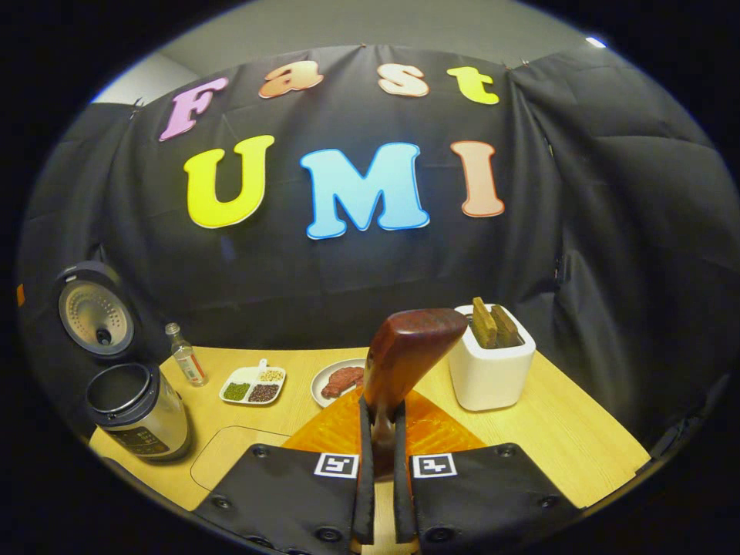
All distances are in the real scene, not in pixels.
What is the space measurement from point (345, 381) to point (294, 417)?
14.8 centimetres

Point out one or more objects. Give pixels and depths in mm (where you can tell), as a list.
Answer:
- wooden table (566,439)
- white chopstick holder (491,370): 334 mm
- wooden spoon (407,354): 79 mm
- small bottle (186,356): 451 mm
- cooker (135,408)

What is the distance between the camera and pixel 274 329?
2.418 feet

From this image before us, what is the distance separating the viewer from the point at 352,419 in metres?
0.096

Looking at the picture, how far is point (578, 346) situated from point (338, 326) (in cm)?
83.5

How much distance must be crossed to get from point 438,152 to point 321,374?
814 millimetres

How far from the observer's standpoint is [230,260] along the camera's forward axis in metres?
0.681

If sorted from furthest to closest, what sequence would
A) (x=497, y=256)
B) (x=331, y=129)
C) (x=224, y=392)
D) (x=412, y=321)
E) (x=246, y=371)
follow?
(x=497, y=256), (x=331, y=129), (x=246, y=371), (x=224, y=392), (x=412, y=321)

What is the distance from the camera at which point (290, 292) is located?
2.375 feet

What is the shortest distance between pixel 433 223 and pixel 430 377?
0.507 metres

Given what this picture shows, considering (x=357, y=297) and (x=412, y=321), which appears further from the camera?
(x=357, y=297)

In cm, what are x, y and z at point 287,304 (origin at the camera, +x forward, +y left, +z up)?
(72.9, 25.3, -9.2)

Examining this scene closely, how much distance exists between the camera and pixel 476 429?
323 mm

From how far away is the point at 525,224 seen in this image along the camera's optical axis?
744 millimetres

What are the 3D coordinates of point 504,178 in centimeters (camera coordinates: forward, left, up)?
(72.6, -47.6, 40.9)

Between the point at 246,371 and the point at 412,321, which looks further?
the point at 246,371

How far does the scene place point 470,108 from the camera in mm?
670

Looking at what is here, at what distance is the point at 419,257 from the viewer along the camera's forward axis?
750mm
